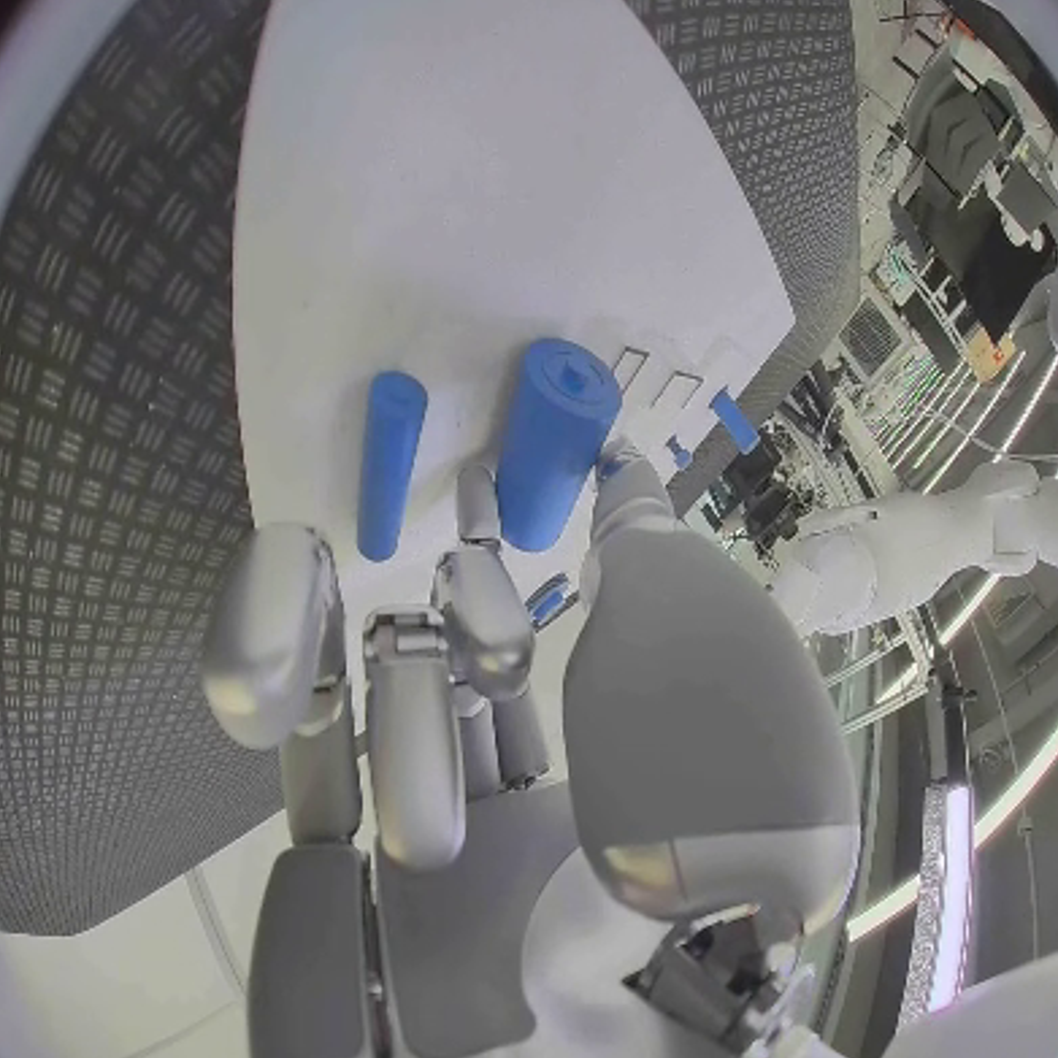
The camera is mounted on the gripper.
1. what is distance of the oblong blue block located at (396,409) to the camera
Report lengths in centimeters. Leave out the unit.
7.6
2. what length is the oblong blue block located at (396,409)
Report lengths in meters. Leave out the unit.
0.049
